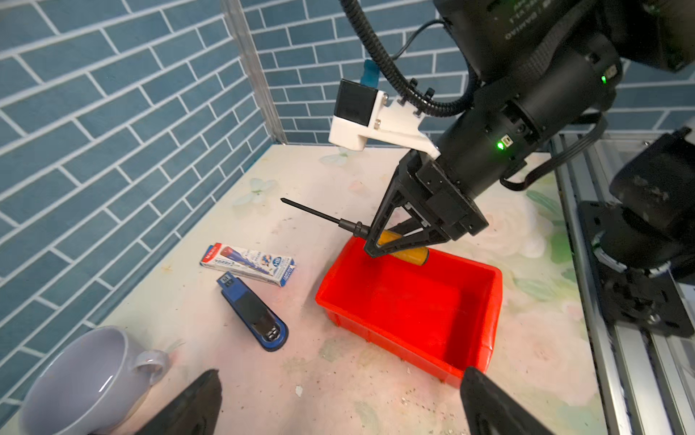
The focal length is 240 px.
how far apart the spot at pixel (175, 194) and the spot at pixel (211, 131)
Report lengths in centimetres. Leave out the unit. 17.0
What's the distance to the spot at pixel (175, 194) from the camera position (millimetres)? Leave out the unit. 547
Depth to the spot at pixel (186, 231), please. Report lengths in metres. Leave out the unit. 0.586
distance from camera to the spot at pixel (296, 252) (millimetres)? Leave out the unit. 450
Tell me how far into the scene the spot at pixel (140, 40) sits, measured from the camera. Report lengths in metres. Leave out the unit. 0.438
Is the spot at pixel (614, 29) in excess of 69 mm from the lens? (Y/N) Y
